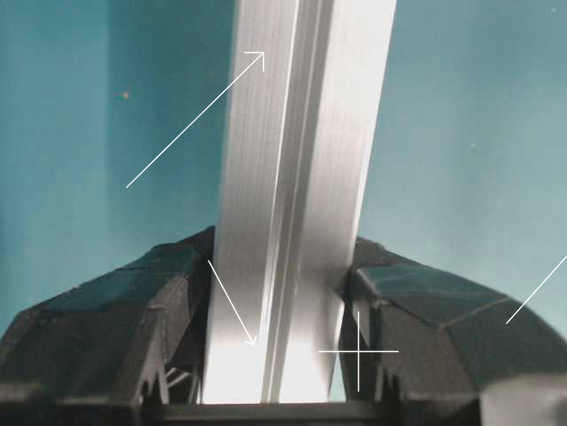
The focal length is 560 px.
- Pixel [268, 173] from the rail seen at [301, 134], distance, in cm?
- 1.0 centimetres
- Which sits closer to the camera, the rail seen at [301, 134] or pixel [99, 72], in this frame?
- the rail seen at [301, 134]
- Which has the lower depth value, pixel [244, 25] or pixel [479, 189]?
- pixel [244, 25]
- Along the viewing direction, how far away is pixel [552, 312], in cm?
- 26.2 centimetres
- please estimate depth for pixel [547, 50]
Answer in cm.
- 22.7 centimetres
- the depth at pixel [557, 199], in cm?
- 25.1 centimetres
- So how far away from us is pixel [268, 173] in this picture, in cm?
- 11.2 centimetres
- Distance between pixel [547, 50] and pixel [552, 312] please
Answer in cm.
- 11.9 centimetres
